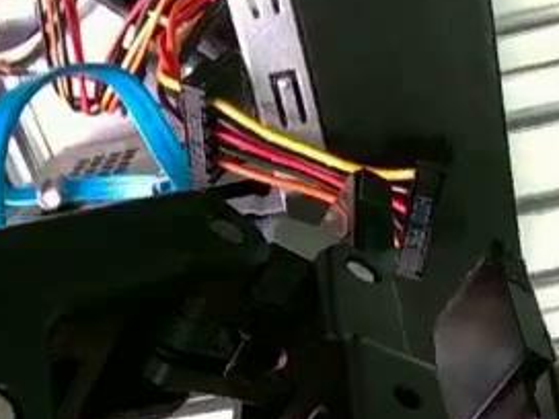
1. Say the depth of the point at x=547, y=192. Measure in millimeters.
Close to 356 mm.
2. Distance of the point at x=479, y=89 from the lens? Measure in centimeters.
Roughly 16.0 cm.
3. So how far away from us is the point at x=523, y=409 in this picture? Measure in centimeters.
11.7 cm, roughly.
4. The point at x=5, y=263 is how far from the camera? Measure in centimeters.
It's 8.9 cm away.
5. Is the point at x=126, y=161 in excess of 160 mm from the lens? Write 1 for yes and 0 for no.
1
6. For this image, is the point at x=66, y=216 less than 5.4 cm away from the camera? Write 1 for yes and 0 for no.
0
